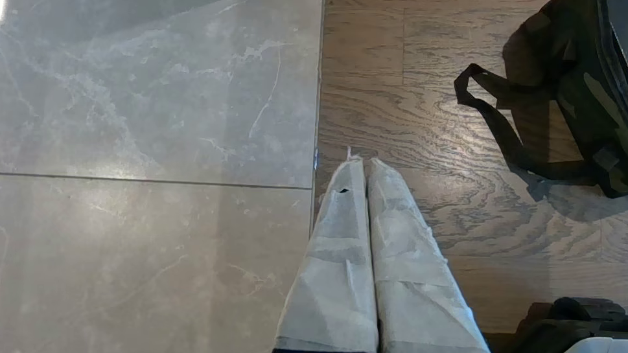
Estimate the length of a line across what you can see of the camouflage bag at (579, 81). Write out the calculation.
Real size ≈ 28.2 cm
Opposite edges: (548, 3), (625, 194)
Size in the image = sqrt((625 - 548)^2 + (194 - 3)^2) = 206 px
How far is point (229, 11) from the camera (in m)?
0.64
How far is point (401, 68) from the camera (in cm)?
62.9
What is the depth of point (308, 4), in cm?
63.8
